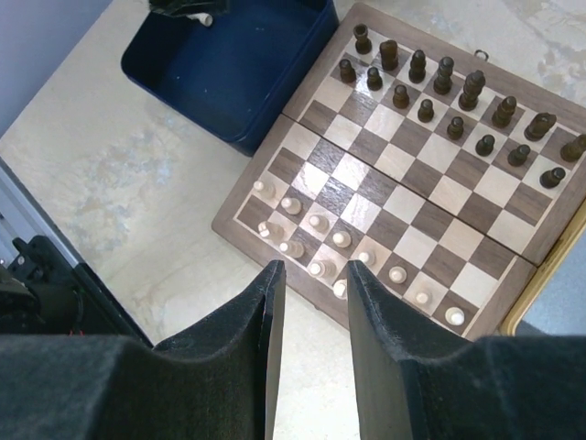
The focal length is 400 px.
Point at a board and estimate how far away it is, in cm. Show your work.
Pixel: (470, 274)
Edge pixels: (244, 175), (494, 329)
Size in pixels = √((494 − 244)² + (329 − 175)²) = 294 px
Real size ≈ 28.3 cm
Distance from the camera = focal length × real size / size in pixels = 400 × 28.3 / 294 = 38.5 cm
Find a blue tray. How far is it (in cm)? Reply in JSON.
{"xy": [224, 71], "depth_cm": 46.5}
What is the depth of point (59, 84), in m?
0.522
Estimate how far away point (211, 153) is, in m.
0.459
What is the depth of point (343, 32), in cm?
41.2
